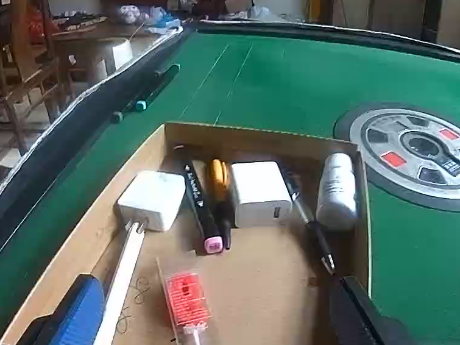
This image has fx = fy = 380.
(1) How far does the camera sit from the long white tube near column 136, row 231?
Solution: 290 mm
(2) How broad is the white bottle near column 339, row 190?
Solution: 31 mm
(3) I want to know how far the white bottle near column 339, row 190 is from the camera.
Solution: 290 mm
